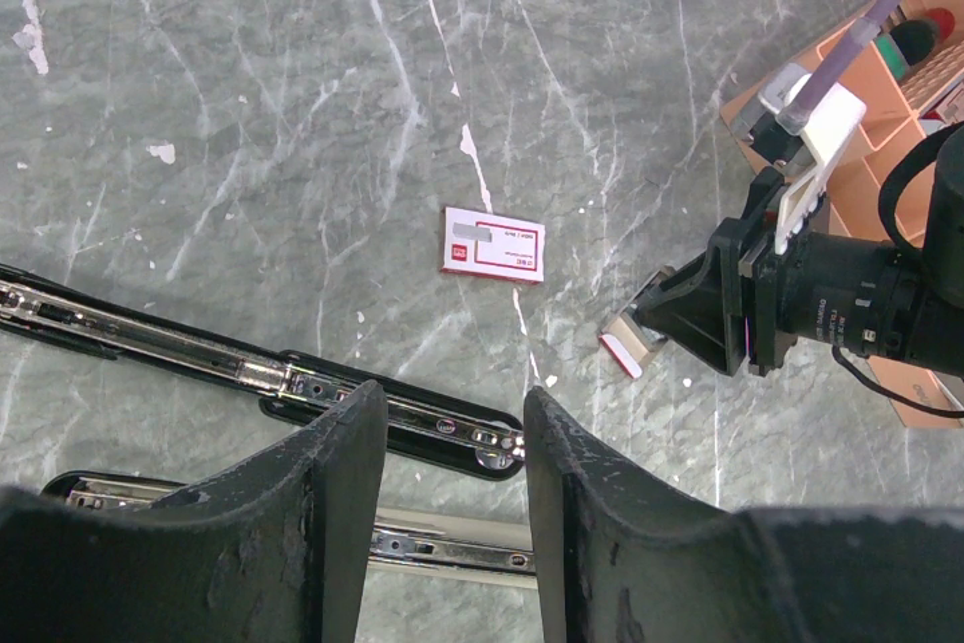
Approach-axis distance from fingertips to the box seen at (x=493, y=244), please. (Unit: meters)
0.19

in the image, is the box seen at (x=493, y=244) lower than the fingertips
no

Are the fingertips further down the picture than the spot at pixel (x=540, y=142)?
yes

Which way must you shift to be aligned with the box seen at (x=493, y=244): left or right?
right

